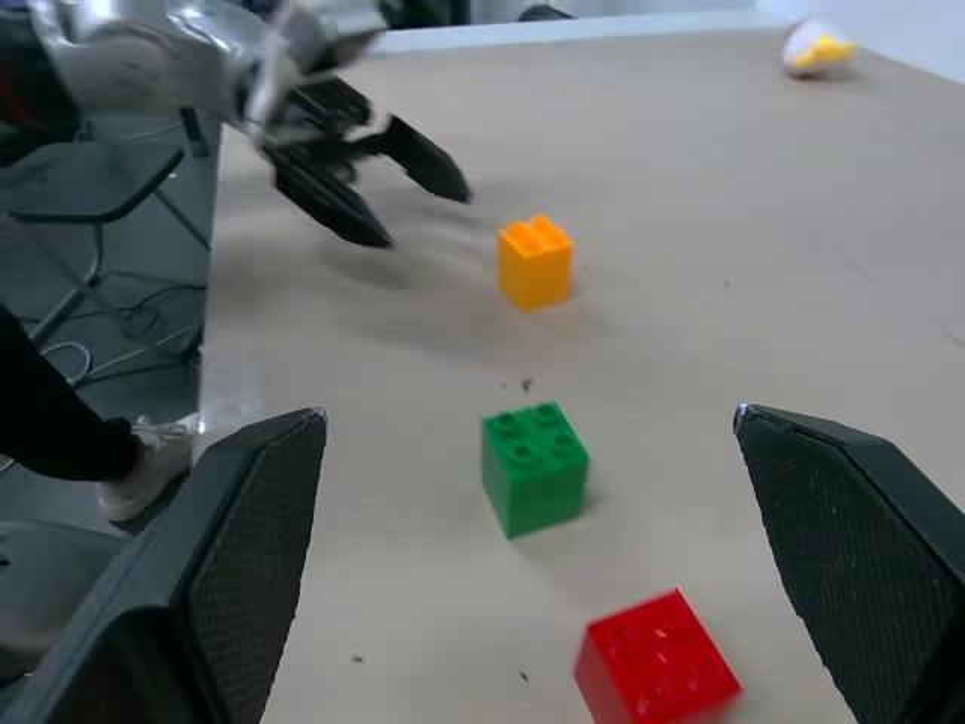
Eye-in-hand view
Should the photographer's focus distance for the yellow cube at [534, 255] be set farther or nearer compared with that for the green cube at [534, 456]?
Answer:
farther
Suppose a leash fixed at the camera lets a toy go as far as the yellow cube at [534, 255] at most. Could the toy get to the green cube at [534, 456]?
Answer:
yes
Suppose a camera move to centre the red cube at [652, 667] is too large. Which side of centre will the red cube at [652, 667] end up on, right or left?
Answer:
left
With image rows numbered from the top starting at zero, is the row number of the green cube at [534, 456] smaller than that of the yellow cube at [534, 255]?
Answer:
no
If you scatter-plot the objects' pixel coordinates on matplotlib's default y-up axes without inverting them, which of the red cube at [652, 667] or the yellow cube at [534, 255] is plotted lower?
Answer:
the yellow cube
